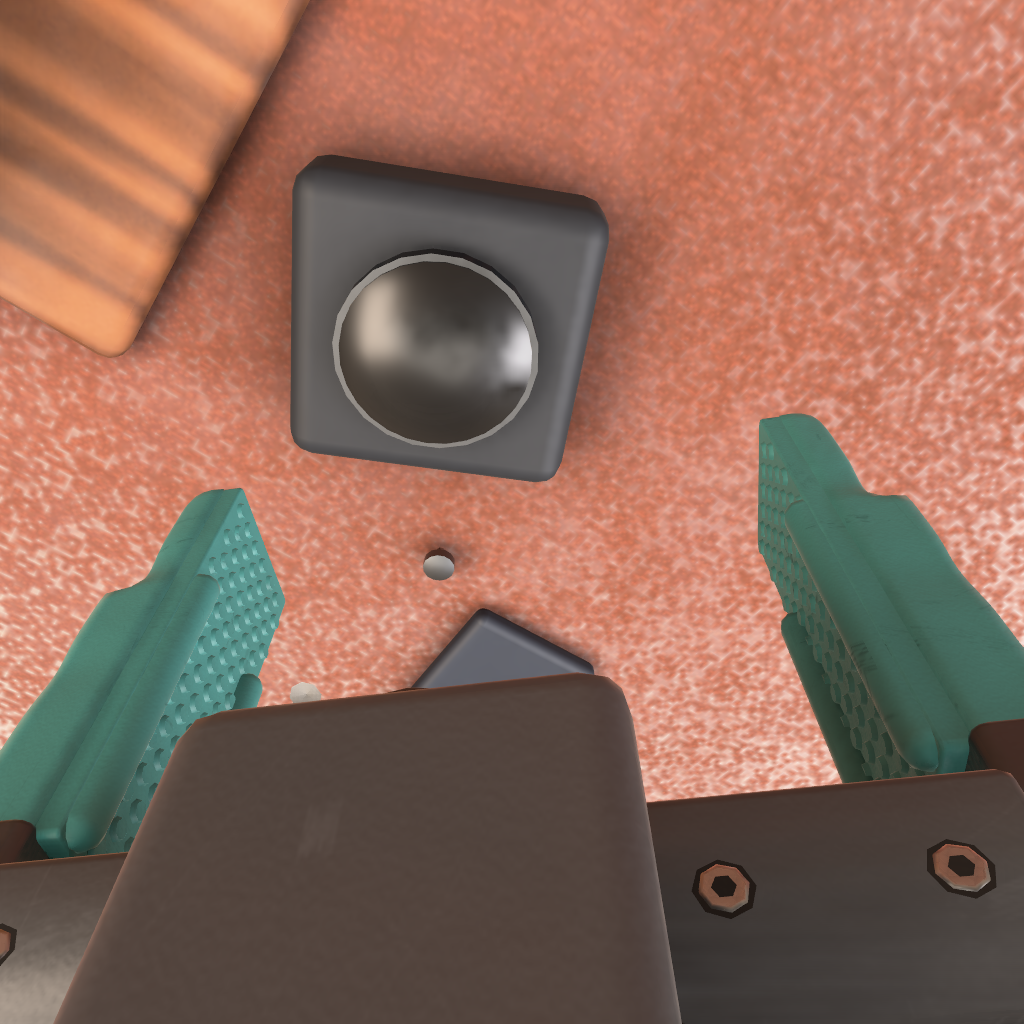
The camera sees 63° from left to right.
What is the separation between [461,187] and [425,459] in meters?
0.084

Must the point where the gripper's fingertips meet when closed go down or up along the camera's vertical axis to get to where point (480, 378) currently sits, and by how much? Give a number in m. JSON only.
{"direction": "up", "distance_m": 0.039}

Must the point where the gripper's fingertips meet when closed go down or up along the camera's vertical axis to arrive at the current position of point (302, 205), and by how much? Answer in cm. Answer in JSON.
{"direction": "up", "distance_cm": 8.4}

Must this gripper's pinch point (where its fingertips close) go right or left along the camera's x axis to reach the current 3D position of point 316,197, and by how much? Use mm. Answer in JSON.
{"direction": "left", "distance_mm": 52}

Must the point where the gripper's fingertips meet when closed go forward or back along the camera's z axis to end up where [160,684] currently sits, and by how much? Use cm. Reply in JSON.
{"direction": "back", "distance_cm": 4.6}

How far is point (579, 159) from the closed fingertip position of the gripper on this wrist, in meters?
0.139

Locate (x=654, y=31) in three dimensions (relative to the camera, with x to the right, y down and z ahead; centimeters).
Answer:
(3.9, -13.3, 22.8)

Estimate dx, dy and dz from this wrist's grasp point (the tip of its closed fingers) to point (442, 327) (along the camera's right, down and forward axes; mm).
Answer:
(-18, -52, 71)

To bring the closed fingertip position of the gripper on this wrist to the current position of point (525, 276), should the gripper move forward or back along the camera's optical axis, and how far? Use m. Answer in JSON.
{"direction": "forward", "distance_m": 0.077}

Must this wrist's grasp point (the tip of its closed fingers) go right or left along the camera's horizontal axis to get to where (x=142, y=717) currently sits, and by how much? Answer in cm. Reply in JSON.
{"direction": "left", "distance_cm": 4.7}

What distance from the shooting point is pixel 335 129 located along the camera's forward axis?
0.794 ft

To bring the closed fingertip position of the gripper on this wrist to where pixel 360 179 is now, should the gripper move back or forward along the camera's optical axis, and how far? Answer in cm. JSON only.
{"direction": "forward", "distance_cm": 6.6}

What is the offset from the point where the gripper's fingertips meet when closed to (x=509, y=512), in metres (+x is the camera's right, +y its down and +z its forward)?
(0.000, 0.000, 0.157)

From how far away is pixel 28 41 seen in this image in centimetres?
21.7

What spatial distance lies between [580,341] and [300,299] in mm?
83

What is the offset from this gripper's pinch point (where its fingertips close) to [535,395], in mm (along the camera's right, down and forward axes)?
(8, -37, 97)

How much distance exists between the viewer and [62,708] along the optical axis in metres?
0.108

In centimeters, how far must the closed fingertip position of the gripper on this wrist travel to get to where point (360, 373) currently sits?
10.0

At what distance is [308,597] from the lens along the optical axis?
1.107 feet

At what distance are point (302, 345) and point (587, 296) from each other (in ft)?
0.281
